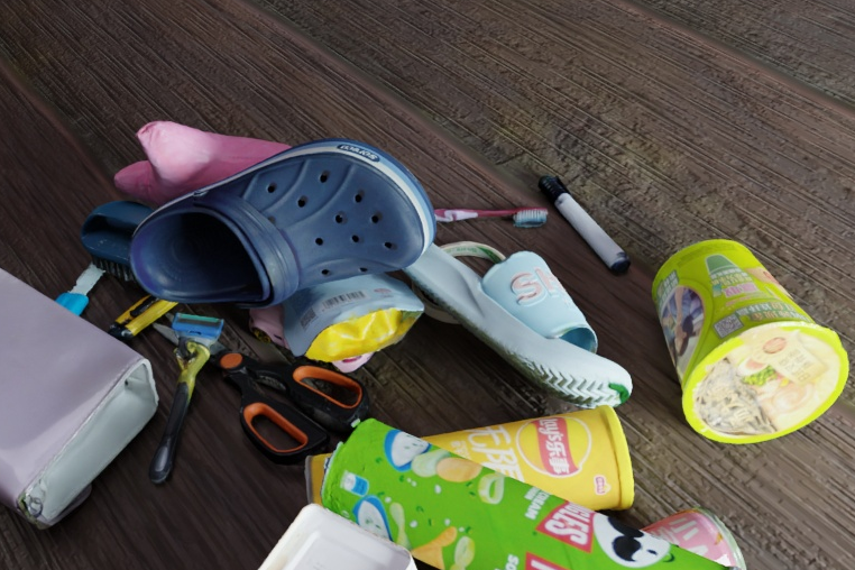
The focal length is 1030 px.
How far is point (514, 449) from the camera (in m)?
0.67
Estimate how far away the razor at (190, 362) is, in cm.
81.8
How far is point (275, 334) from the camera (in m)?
0.83
